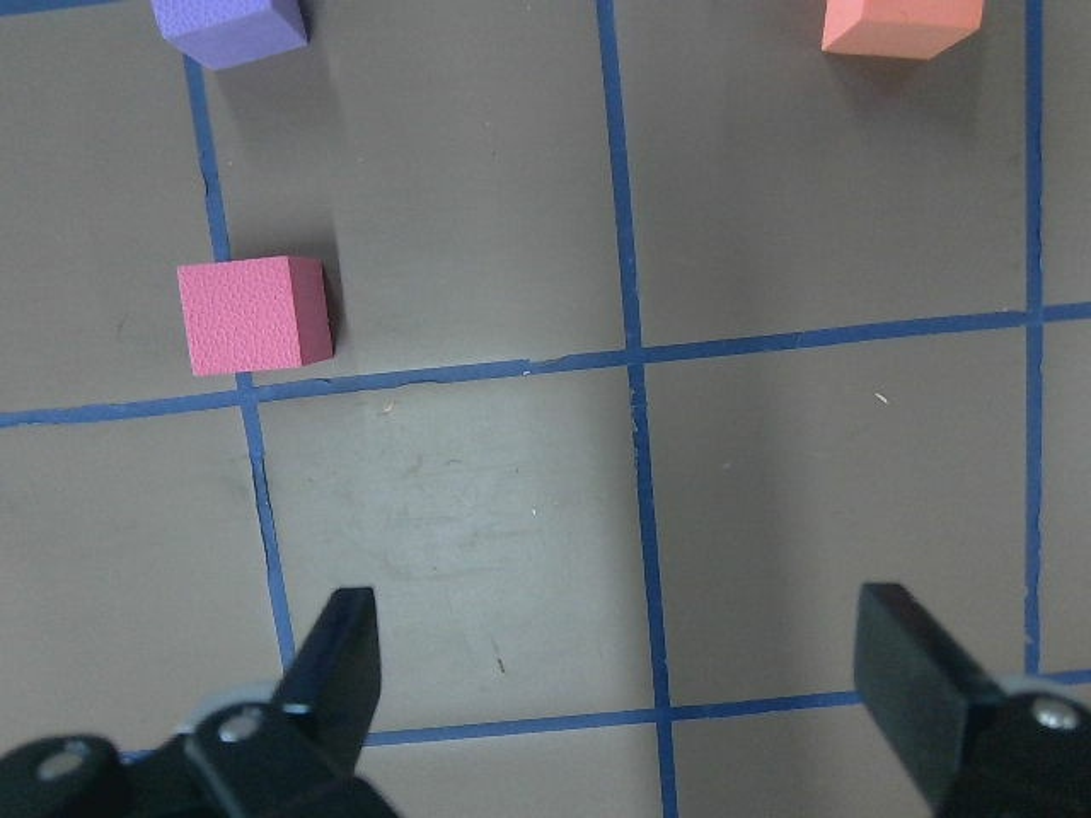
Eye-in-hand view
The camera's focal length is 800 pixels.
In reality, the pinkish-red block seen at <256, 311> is 7.6 centimeters wide.
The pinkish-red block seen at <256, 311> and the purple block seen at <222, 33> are 14.4 centimeters apart.
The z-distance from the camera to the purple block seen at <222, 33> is 41.2 centimeters.
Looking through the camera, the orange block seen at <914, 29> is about 40.4 centimeters away.
